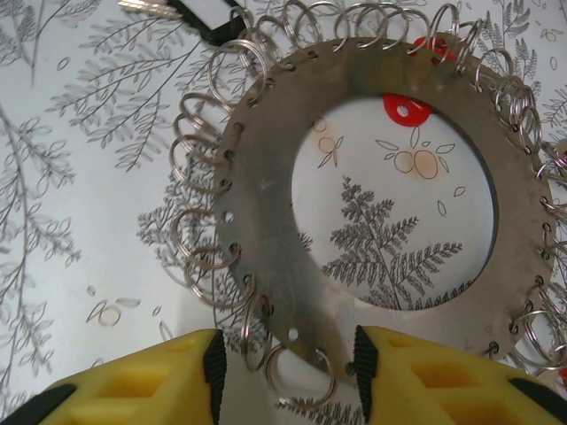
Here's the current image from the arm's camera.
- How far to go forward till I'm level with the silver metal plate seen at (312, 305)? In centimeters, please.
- 2.5 centimeters
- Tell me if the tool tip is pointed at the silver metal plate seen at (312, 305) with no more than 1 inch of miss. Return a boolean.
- true
